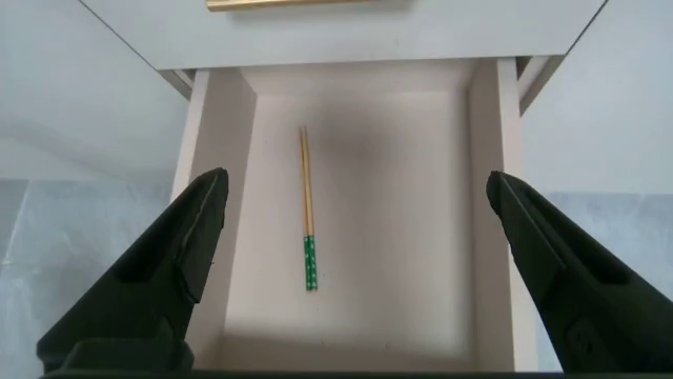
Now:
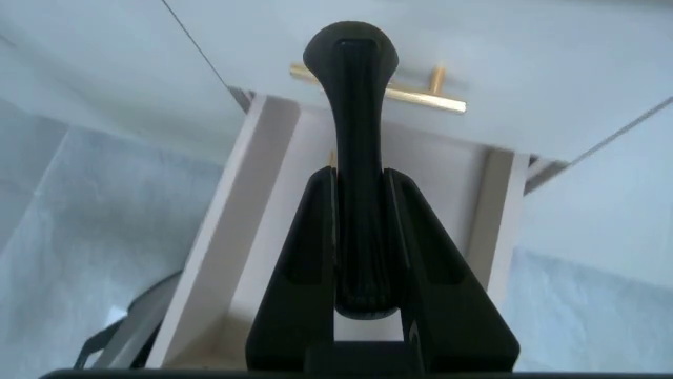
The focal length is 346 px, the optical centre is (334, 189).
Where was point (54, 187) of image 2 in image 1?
[23, 251]
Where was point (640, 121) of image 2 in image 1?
out of view
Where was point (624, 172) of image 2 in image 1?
[628, 48]
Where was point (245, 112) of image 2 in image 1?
[188, 100]
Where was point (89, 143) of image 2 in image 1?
[52, 196]
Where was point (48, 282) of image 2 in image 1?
[36, 354]
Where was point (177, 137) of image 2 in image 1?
[132, 159]
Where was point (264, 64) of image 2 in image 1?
[181, 17]
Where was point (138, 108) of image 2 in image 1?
[77, 132]
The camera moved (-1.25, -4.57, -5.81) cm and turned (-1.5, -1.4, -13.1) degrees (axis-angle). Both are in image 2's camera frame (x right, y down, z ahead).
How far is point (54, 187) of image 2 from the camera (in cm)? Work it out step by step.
Same point in image 1: (23, 251)
Lens distortion: small
Corrected for the turn = (23, 251) rotated by (1.5, 1.4, 13.1) degrees = (34, 171)
Parallax in x = 34 - 54 = -20 px
Pixels from centre = 34 - 334 = -300 px
Depth = (focal length * move right - pixels from centre * move ahead) / parallax = (346 * (-1.25) - (-300) * (-5.81)) / (-20) = (-432.5 - 1743) / (-20) = -2175.5 / (-20) = 108.8 cm
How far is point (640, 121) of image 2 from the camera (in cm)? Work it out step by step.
Same point in image 1: out of view, so can't triangulate
Depth by eye: about 24.7 cm
